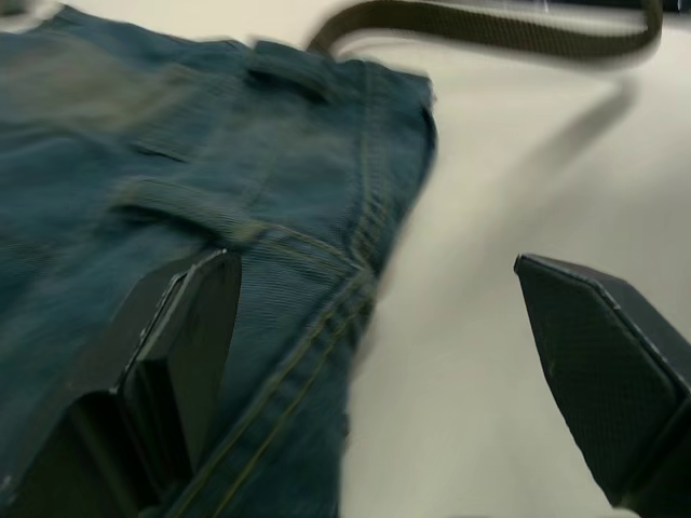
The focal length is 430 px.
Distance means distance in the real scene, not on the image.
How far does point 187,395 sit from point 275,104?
7.34 inches

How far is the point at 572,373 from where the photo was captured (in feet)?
0.259

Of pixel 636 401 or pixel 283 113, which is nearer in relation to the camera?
pixel 636 401

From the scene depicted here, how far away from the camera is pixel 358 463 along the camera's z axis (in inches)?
4.63

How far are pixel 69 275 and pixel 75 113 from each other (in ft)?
0.356

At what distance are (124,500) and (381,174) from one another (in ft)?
0.508

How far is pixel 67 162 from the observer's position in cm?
17.3

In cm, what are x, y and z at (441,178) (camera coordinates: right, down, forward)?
(4.7, -3.9, 20.8)

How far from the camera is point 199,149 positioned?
190mm

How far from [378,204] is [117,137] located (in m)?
0.121

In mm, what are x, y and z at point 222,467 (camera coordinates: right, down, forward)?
(-29, 50, 101)

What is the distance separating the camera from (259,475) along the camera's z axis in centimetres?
10.3

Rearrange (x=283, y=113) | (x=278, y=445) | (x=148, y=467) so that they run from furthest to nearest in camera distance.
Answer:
(x=283, y=113), (x=278, y=445), (x=148, y=467)

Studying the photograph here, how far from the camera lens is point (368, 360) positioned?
0.460ft

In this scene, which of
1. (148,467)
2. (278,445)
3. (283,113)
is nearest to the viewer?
(148,467)

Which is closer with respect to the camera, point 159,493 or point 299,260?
point 159,493

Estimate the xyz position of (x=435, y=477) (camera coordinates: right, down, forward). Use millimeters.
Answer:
(24, 58, 112)

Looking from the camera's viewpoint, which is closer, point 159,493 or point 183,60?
point 159,493

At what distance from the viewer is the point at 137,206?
5.88 inches

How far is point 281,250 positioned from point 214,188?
4.7 cm

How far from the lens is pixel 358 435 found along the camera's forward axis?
123 mm

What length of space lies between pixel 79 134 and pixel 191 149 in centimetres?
5.1

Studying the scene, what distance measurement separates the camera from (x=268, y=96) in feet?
0.742
